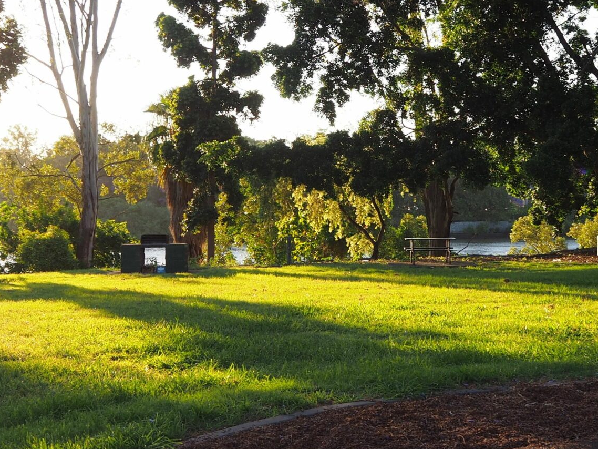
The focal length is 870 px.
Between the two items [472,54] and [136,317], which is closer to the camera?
[136,317]

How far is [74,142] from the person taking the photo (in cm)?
3380

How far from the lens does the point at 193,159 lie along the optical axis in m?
26.6

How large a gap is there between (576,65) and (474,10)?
109 inches

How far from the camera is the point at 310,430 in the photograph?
538cm

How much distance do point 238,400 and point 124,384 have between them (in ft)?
3.81

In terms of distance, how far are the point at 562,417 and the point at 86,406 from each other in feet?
10.5

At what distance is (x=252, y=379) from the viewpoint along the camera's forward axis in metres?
7.01

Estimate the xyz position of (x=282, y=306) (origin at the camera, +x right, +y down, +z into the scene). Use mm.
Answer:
(-221, 1113, 12233)

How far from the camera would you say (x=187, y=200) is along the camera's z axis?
28936mm

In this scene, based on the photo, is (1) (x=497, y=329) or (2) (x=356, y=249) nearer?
(1) (x=497, y=329)

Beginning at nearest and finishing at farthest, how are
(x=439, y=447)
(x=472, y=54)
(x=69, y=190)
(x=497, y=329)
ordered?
(x=439, y=447) < (x=497, y=329) < (x=472, y=54) < (x=69, y=190)

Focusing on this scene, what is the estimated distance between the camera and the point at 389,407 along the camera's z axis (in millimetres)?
5905

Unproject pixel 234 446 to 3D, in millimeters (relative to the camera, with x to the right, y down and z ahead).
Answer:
(-368, 1246, 5090)

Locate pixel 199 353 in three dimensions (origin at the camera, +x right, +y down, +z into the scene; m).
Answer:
(-0.93, 1.19, 8.28)

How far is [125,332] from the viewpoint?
9591mm

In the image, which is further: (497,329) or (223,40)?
(223,40)

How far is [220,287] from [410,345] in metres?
7.69

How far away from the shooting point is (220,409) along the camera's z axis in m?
5.93

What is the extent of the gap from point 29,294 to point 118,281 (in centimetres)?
271

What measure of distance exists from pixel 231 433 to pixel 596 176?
17962 mm

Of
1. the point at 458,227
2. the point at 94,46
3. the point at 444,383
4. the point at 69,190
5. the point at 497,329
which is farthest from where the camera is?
the point at 458,227

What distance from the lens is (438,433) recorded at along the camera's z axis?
5.24 m
